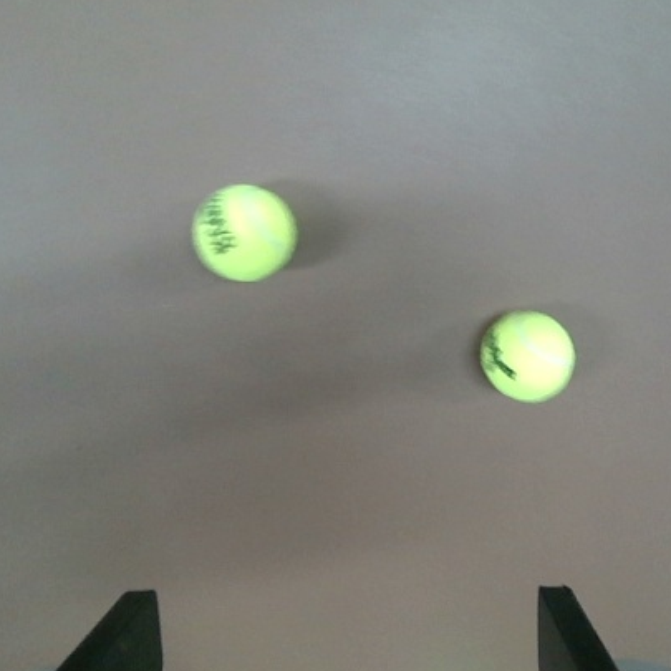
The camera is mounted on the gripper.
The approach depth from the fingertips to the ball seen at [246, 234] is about 29 centimeters.
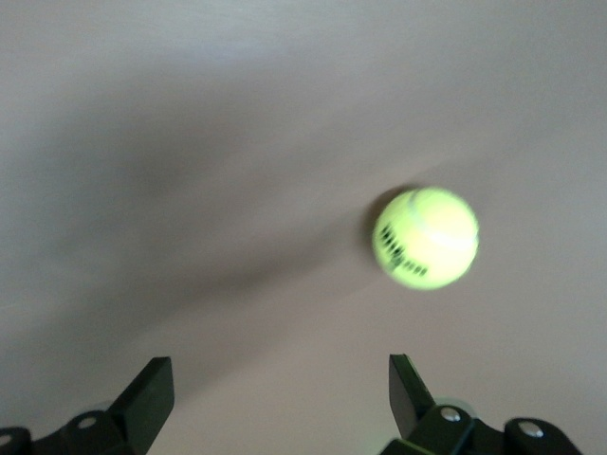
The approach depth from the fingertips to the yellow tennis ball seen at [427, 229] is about 7 centimeters.
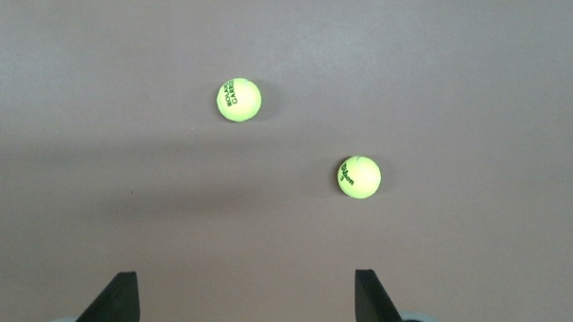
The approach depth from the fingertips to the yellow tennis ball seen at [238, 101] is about 40 centimeters.
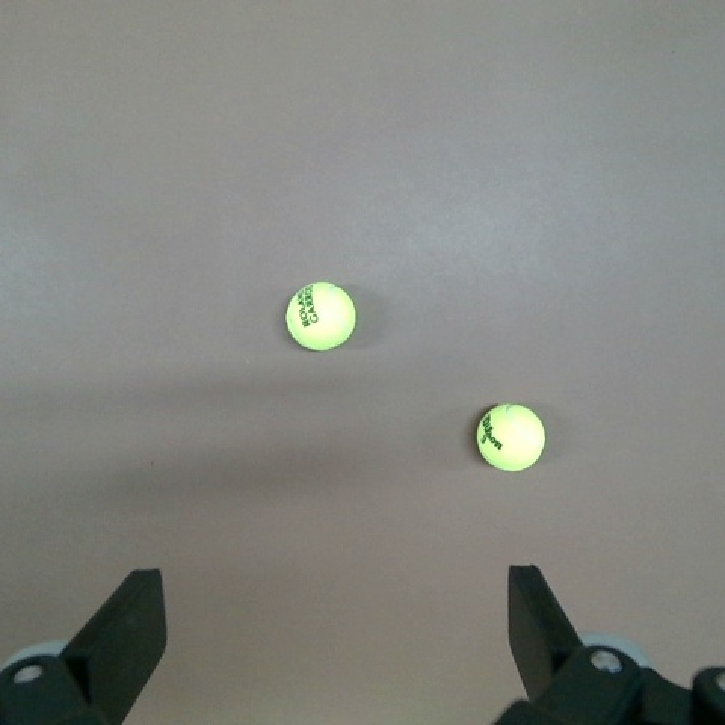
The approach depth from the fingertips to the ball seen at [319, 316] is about 40 centimeters.
